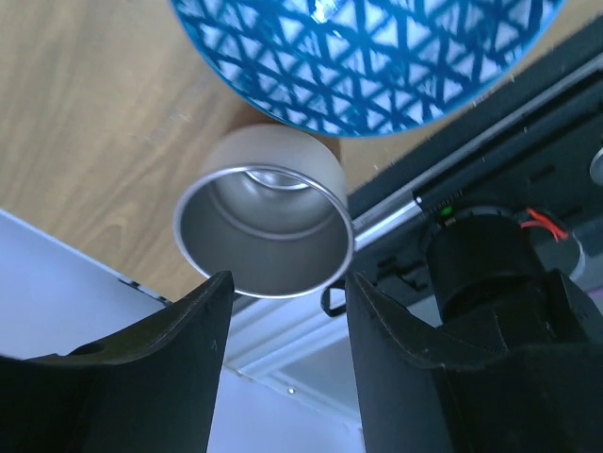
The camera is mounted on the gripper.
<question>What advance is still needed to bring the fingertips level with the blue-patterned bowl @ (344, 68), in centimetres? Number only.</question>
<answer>6.4</answer>
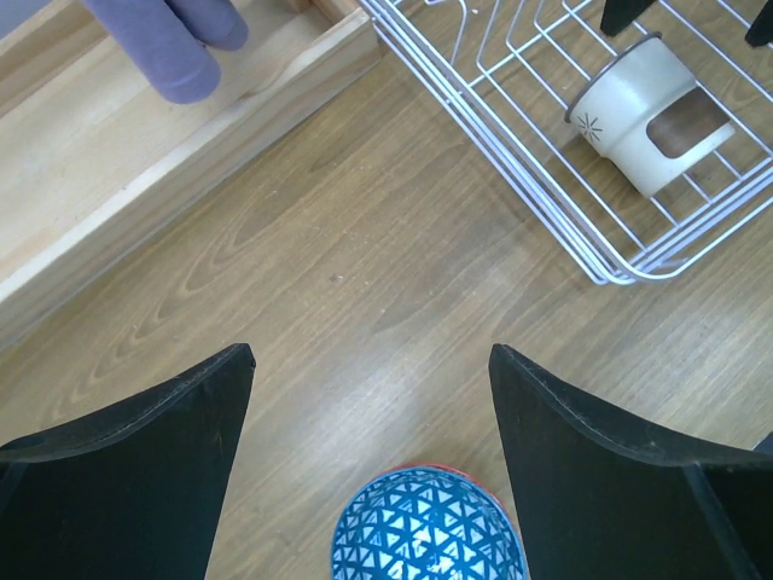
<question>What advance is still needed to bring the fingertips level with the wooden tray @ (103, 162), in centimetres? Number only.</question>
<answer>31.2</answer>
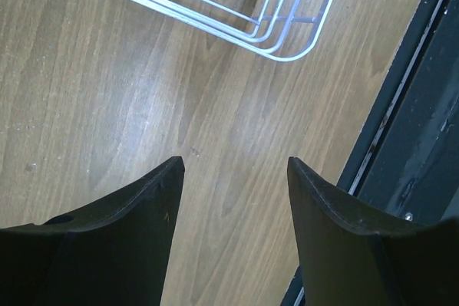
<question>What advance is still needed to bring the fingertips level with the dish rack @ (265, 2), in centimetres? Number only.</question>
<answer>18.2</answer>
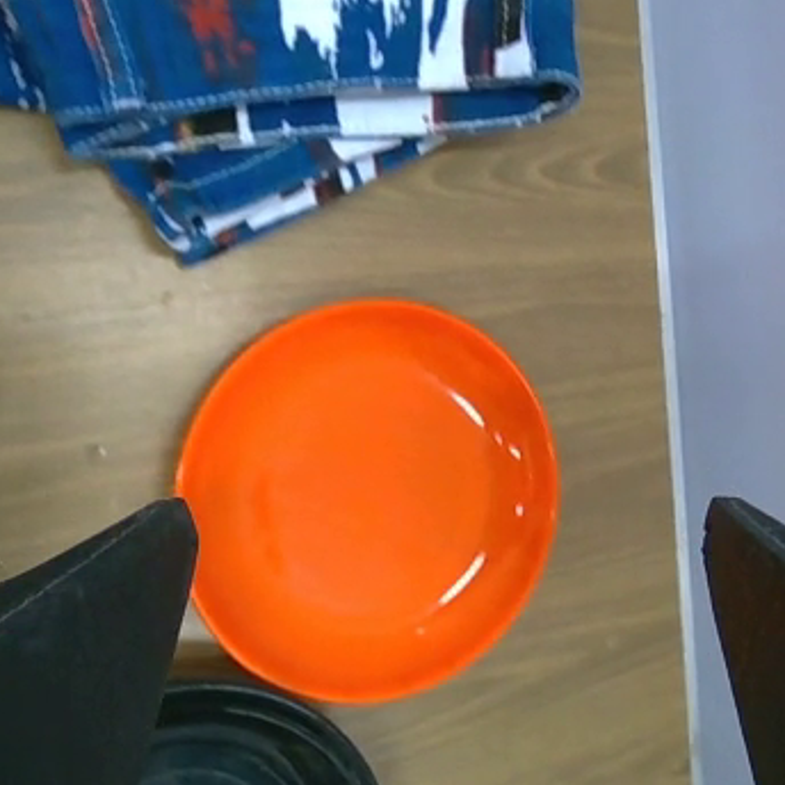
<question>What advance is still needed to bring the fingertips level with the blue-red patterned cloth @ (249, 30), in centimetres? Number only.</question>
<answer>19.3</answer>
